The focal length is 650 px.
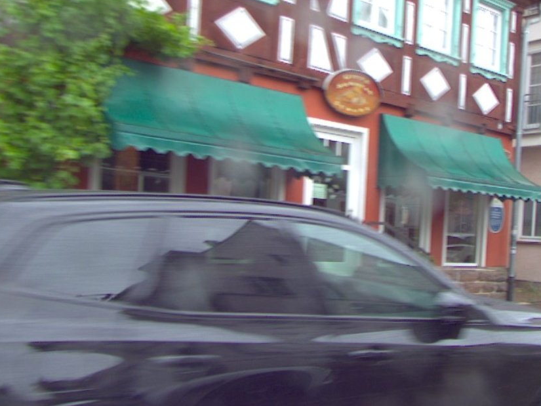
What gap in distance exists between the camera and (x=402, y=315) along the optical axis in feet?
10.1

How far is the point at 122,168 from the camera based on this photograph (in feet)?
28.8

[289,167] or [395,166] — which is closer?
[289,167]

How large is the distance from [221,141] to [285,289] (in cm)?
482

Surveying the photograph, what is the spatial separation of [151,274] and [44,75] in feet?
15.4

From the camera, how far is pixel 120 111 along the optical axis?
7098mm

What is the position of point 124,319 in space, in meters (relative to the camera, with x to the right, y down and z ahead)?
(-0.54, 0.41, 2.34)

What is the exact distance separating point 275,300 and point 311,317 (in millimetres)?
178

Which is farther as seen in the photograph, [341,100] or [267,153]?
[341,100]

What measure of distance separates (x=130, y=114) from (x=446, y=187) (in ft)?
21.7

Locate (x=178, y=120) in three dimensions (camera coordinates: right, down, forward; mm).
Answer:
(-1079, -909, 7526)

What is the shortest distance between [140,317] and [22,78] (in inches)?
206

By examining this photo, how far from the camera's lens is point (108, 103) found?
7039mm

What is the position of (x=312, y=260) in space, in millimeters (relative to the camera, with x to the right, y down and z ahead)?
(192, 254, 2974)

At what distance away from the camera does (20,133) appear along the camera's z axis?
6.69m

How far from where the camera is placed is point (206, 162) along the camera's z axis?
27.7 feet

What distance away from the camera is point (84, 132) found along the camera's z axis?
6.99 m

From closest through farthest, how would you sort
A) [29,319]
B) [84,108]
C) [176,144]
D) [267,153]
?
[29,319]
[84,108]
[176,144]
[267,153]

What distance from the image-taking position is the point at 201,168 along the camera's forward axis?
333 inches

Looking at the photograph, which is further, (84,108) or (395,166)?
(395,166)

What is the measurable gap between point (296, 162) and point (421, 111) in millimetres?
3923

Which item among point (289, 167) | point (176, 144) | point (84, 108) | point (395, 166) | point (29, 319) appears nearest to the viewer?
point (29, 319)

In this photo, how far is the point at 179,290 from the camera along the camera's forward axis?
2.52 meters
